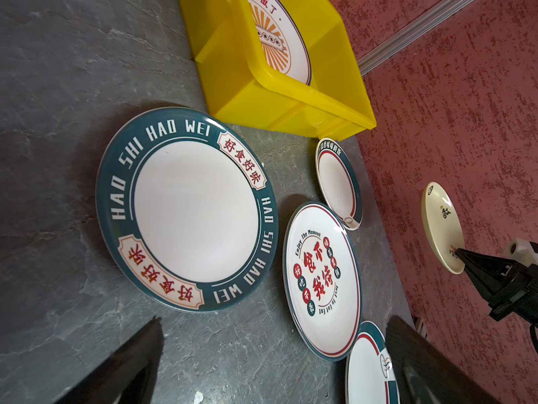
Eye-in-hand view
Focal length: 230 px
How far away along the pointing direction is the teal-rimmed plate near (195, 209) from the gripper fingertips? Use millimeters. 130
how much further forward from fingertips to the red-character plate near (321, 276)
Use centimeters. 19.7
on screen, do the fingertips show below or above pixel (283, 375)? above
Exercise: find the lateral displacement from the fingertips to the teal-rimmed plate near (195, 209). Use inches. left: 3.0
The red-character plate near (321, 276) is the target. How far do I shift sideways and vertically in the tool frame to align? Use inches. right: 2.8 / down: 6.5
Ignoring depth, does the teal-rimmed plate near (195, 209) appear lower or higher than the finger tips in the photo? higher
